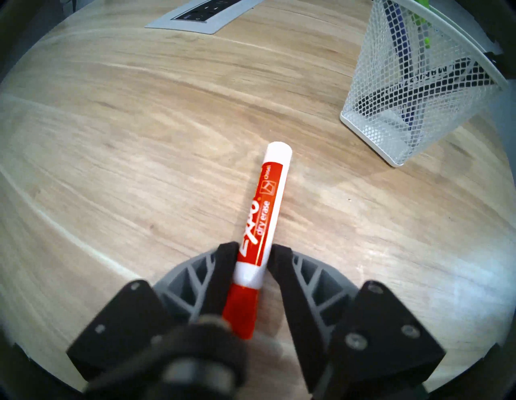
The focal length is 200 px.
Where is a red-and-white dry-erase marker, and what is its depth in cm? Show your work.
Position in the image: (239, 313)
Endpoints: (243, 236), (272, 242)
Apparent size = sqrt((272 - 243)**2 + (242 - 236)**2) = 30 px
Physical size ~ 1.6 cm
Distance = focal length * physical size / apparent size = 200 * 1.6 / 30 = 10.7 cm
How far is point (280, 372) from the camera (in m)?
0.091
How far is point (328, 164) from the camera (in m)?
0.149
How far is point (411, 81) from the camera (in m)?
0.104
